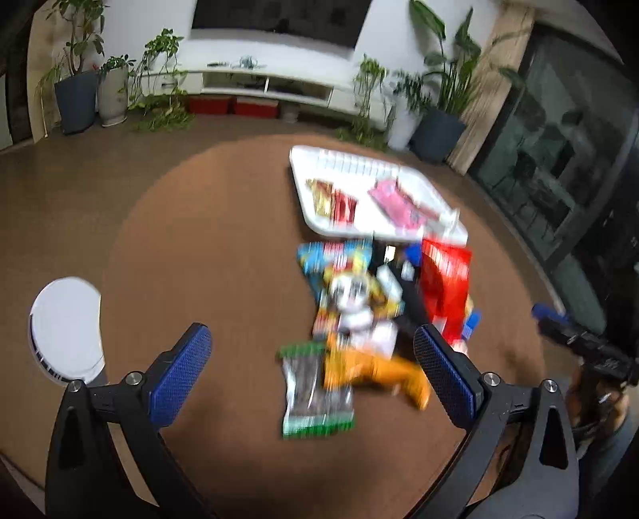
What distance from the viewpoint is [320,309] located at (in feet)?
0.924

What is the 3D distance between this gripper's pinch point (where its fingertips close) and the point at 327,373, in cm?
11.8

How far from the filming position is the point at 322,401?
21.0 cm

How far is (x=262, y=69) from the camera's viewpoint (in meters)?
1.623

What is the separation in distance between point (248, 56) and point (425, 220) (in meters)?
2.100

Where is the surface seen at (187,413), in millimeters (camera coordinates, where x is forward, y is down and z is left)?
(179, 145, 120)

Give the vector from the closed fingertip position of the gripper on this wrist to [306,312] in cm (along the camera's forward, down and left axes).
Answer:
(15.6, 2.6, 0.9)

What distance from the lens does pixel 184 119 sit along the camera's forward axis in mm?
1697

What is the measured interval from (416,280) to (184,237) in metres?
0.312

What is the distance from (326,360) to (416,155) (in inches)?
111.20

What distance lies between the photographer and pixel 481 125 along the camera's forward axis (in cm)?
202.7

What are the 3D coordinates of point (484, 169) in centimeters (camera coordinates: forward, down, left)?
(250.7, -119.0, -221.8)

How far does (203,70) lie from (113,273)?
208.2cm

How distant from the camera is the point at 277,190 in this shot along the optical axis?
0.436 metres

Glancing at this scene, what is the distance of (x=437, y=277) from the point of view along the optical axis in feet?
0.887

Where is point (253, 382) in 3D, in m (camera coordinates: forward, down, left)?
(0.219, 0.121, 0.060)

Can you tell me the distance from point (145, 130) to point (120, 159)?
0.489 meters

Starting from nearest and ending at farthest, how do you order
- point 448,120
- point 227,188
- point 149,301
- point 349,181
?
point 149,301, point 227,188, point 349,181, point 448,120

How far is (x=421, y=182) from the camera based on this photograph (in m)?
0.541

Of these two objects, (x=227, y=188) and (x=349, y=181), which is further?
(x=349, y=181)

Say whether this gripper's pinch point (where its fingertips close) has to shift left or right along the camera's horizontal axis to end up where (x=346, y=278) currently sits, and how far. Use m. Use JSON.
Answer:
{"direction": "right", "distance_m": 0.038}

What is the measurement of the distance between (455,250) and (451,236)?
0.196 meters

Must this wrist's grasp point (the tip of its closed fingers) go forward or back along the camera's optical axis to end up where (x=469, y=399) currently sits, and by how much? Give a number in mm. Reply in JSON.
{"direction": "back", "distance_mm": 73}

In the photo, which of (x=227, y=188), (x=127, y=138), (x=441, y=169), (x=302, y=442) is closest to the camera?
(x=302, y=442)

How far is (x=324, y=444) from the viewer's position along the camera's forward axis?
19.1 cm

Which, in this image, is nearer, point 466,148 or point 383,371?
point 383,371

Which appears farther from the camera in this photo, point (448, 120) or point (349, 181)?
point (448, 120)
